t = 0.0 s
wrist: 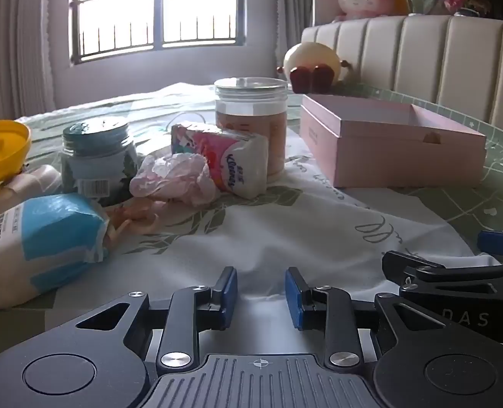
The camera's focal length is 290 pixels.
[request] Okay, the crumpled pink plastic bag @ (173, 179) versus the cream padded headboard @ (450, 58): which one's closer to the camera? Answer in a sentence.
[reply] For the crumpled pink plastic bag @ (173, 179) versus the cream padded headboard @ (450, 58), closer to the camera is the crumpled pink plastic bag.
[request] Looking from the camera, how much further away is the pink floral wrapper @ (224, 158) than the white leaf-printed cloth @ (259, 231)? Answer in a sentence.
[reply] The range offset of the pink floral wrapper @ (224, 158) beyond the white leaf-printed cloth @ (259, 231) is 4.3 cm.
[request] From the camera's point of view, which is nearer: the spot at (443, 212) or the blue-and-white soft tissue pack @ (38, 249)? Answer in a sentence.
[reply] Weighing the spot at (443, 212) against the blue-and-white soft tissue pack @ (38, 249) for camera distance, the nearer is the blue-and-white soft tissue pack @ (38, 249).
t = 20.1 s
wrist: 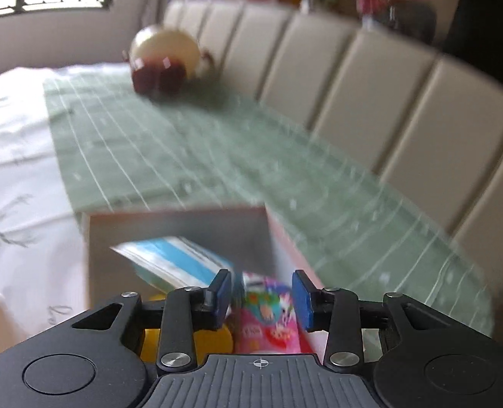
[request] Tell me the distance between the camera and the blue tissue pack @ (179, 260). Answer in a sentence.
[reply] The blue tissue pack @ (179, 260) appears at a camera distance of 19.9 cm.
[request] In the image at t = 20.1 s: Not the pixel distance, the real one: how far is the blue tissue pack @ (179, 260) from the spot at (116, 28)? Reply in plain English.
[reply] Straight-line distance, the blue tissue pack @ (179, 260) to the spot at (116, 28): 201.1 cm.
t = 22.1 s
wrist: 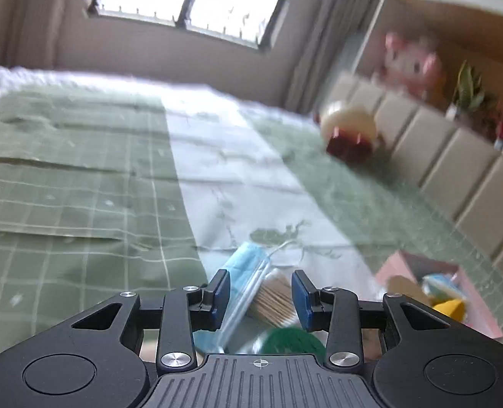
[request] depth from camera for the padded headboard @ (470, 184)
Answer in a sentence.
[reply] The padded headboard @ (470, 184) appears at a camera distance of 70.9 cm.
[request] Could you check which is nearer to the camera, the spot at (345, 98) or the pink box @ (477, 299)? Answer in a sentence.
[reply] Of the spot at (345, 98) and the pink box @ (477, 299), nearest the camera position is the pink box @ (477, 299).
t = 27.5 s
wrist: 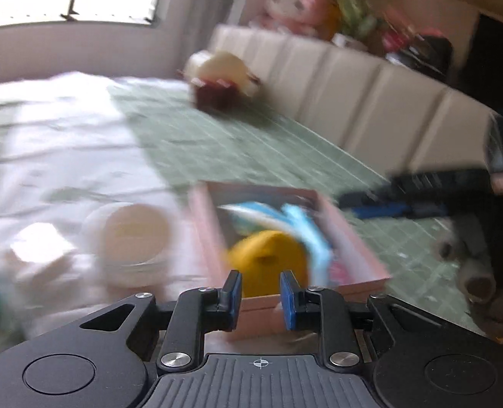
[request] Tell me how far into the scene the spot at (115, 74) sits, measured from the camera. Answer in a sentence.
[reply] The estimated depth of the spot at (115, 74) from the camera is 173.6 cm.
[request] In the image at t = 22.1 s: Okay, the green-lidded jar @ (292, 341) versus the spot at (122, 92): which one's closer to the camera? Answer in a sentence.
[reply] Of the green-lidded jar @ (292, 341) and the spot at (122, 92), the camera is closer to the green-lidded jar @ (292, 341).
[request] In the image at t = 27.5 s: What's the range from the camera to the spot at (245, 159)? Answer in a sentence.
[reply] The distance between the lens and the spot at (245, 159) is 62.4 cm.
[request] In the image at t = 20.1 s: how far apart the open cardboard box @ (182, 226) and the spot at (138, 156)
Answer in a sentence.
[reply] The 3D distance between the open cardboard box @ (182, 226) and the spot at (138, 156) comes to 23.7 cm.
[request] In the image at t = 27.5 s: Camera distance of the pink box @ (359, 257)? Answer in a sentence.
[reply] The estimated depth of the pink box @ (359, 257) from the camera is 35.2 cm.
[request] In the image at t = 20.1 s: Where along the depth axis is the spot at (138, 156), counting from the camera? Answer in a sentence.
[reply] The spot at (138, 156) sits 45.8 cm from the camera.
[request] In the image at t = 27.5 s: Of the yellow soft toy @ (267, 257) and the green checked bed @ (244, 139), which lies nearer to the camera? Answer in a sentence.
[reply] Of the yellow soft toy @ (267, 257) and the green checked bed @ (244, 139), nearest the camera position is the yellow soft toy.
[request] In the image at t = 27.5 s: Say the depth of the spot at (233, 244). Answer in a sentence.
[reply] From where the picture was taken, the spot at (233, 244) is about 29.4 cm away.
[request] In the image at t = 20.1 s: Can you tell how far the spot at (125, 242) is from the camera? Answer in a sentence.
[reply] The camera is separated from the spot at (125, 242) by 25.4 cm.
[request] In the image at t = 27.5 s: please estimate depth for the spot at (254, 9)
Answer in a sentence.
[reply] The spot at (254, 9) lies at roughly 122.6 cm from the camera.
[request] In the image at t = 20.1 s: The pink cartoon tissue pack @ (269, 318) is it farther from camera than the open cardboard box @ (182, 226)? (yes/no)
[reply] no
